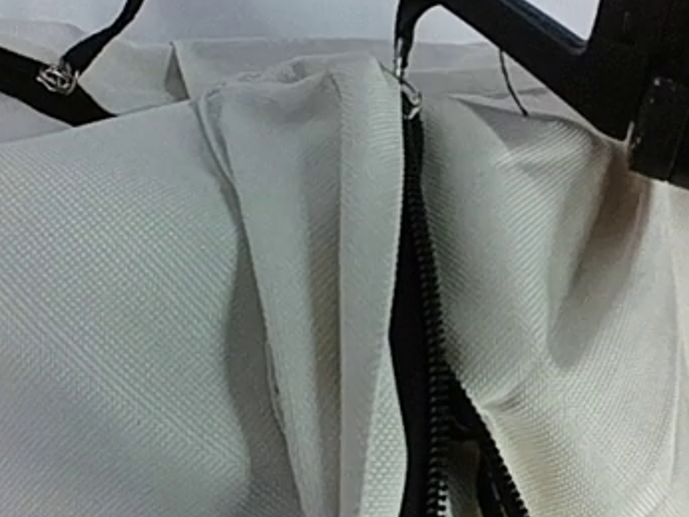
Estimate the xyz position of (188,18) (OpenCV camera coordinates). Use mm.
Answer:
(-82, -126, 336)

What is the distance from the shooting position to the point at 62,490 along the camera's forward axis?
0.632 feet

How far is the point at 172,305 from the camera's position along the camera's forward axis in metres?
0.203

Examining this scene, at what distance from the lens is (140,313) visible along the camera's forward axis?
0.201 m

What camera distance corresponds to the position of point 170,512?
196mm

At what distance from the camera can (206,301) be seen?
205mm

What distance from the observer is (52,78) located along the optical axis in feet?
0.895

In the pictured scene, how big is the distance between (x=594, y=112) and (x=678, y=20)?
0.027 meters

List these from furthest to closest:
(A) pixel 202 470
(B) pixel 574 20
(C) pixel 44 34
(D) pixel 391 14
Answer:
(B) pixel 574 20
(D) pixel 391 14
(C) pixel 44 34
(A) pixel 202 470

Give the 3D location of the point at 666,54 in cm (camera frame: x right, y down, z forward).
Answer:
(6.3, -4.0, 11.9)

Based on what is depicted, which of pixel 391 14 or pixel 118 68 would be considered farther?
pixel 391 14

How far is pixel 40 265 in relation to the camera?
19.6 cm

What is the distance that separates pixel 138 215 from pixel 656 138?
0.152m

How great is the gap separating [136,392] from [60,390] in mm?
24

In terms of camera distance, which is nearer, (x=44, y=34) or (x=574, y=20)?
(x=44, y=34)

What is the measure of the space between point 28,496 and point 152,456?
44 millimetres

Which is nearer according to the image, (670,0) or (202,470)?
(670,0)

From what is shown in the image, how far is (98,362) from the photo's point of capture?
0.644 ft

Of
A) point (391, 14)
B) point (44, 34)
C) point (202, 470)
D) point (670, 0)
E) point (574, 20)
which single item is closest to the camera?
point (670, 0)

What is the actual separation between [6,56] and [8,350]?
0.149m

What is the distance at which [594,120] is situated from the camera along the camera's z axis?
134 millimetres

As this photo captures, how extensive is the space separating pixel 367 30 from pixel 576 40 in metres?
0.255

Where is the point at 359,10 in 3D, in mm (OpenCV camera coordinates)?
(9, -147, 384)
